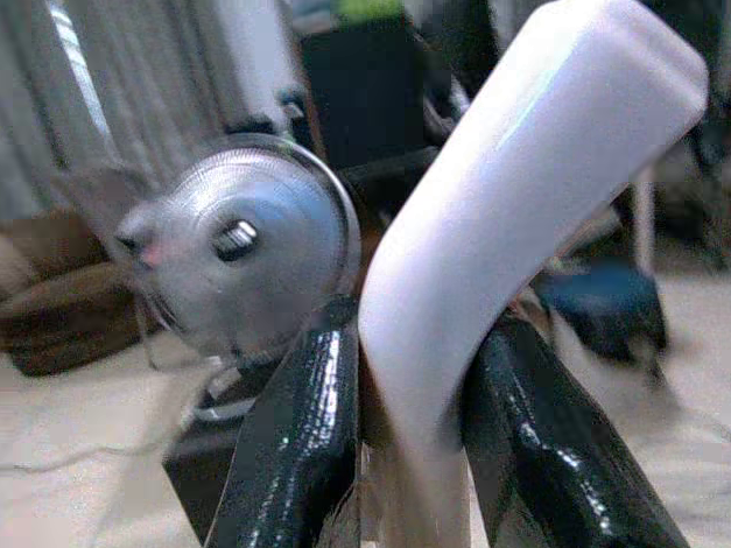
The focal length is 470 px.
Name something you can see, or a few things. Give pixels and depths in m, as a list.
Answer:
- white dustpan handle (507, 240): 0.067 m
- fan (233, 245): 0.854 m

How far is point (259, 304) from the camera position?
859 mm

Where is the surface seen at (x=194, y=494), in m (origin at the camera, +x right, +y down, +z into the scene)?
(-0.306, 0.395, 0.842)

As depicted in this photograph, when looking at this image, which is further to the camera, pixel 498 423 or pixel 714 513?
pixel 714 513

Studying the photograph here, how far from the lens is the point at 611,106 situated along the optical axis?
0.208 ft

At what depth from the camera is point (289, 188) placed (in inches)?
34.14

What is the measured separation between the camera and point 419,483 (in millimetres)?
82

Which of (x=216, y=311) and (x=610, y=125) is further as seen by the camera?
(x=216, y=311)

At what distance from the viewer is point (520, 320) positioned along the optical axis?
74 mm

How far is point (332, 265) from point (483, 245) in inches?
30.95

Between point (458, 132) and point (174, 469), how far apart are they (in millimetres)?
905

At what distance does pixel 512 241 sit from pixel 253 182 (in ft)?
2.797

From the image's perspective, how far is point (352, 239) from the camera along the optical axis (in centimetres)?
85.4

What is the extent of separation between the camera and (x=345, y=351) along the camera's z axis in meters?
0.068

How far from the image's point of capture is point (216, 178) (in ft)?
2.879

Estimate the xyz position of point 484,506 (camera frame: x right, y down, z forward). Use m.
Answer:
(0.017, 0.034, 0.069)

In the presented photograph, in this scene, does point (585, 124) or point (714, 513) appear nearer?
point (585, 124)
